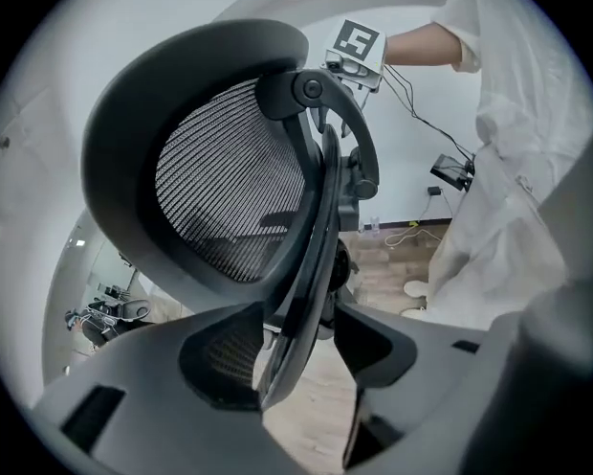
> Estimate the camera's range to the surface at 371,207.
Roughly 89.4 cm.
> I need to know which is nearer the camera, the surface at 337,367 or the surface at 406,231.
I'd say the surface at 337,367.
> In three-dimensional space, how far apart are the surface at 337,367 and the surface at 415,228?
Estimated: 112.9 cm.
